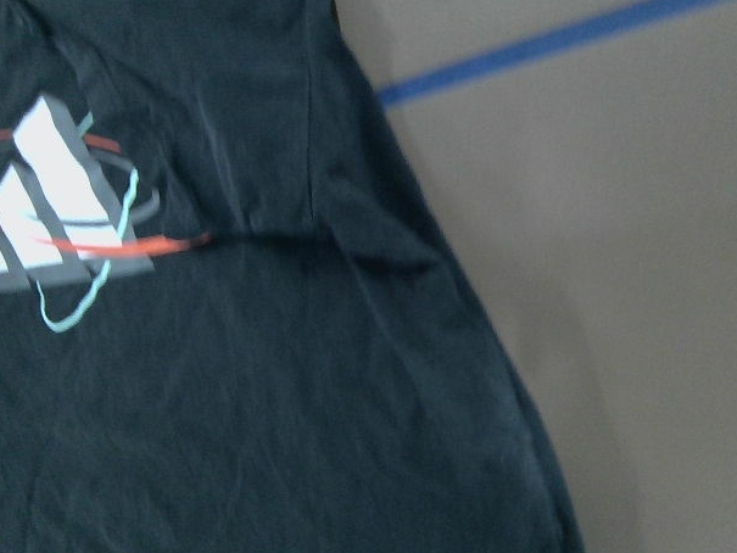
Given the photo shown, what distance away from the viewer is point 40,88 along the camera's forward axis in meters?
0.329

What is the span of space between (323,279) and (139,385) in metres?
0.140

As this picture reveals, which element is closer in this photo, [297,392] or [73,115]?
[297,392]

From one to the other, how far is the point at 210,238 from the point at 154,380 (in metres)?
0.095

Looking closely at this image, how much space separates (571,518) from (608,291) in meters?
0.100

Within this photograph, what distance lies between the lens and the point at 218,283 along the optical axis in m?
0.297

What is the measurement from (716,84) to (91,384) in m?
0.355

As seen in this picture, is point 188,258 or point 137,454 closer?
point 188,258

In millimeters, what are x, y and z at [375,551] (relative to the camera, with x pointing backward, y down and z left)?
(-281, 137, -4)

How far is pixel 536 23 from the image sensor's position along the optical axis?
22.3 cm

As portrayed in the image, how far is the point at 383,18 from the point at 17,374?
32.1 cm

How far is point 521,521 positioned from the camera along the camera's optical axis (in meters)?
0.249

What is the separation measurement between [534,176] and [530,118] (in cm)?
2.3

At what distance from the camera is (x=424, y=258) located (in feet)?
0.809

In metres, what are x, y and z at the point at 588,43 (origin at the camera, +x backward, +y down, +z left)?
(-0.216, -0.090, -0.085)

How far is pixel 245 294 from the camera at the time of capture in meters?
0.292

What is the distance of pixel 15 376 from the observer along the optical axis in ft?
1.223

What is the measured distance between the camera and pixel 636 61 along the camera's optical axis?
211 millimetres

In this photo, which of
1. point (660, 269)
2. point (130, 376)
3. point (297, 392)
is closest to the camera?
point (660, 269)

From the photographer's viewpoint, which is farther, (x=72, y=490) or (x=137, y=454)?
(x=72, y=490)

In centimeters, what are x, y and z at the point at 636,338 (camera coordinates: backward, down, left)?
(-22.2, 2.4, -10.6)

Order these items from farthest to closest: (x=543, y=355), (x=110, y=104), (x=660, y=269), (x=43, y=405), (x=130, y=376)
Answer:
(x=43, y=405), (x=130, y=376), (x=110, y=104), (x=543, y=355), (x=660, y=269)

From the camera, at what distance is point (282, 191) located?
0.265m
